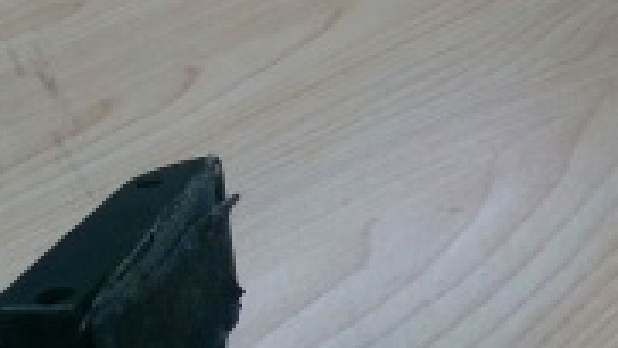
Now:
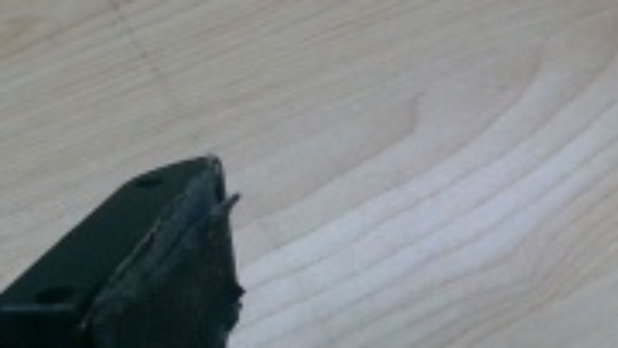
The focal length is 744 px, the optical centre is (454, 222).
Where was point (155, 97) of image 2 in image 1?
hidden
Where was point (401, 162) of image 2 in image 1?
[355, 296]
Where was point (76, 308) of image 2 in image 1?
on the gripper
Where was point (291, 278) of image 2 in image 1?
out of view
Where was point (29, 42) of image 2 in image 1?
out of view
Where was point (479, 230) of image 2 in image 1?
out of view
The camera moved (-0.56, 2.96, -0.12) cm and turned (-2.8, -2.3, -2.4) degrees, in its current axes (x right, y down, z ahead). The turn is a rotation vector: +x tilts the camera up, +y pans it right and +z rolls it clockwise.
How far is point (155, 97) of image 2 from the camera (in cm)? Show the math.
Same point in image 1: hidden, so can't triangulate
Depth by eye ≈ 23.8 cm
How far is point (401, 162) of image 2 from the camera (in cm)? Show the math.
Same point in image 1: (355, 296)
Lens distortion: small
With the camera's turn undone = (355, 296) rotated by (2.8, 2.3, 2.4) degrees = (383, 256)
Parallax in y = 256 - 162 = 94 px
Pixels from centre = 256 - 222 = 34 px
Depth = (focal length · move down - pixels from centre · move ahead) / parallax = (744 · 2.96 - 34 · (-0.12)) / 94 = (2202.24 - (-4.08)) / 94 = 2206.32 / 94 = 23.5 cm
